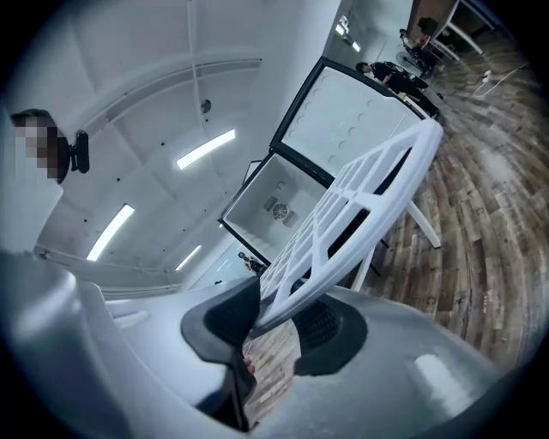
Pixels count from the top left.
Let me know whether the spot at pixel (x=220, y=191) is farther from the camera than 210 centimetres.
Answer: Yes
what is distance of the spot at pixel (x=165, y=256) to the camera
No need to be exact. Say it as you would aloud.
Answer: Three hundred forty-five centimetres
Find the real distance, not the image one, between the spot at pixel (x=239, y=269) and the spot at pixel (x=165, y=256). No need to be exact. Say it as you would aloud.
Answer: Two hundred fifty-five centimetres
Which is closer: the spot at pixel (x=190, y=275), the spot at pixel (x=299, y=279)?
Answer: The spot at pixel (x=299, y=279)
